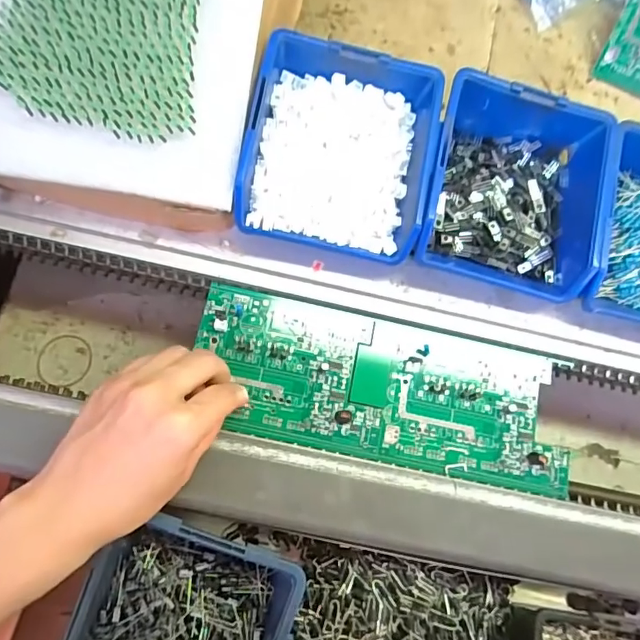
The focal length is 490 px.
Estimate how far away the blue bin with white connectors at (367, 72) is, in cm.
33.1
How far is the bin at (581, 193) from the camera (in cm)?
34.0
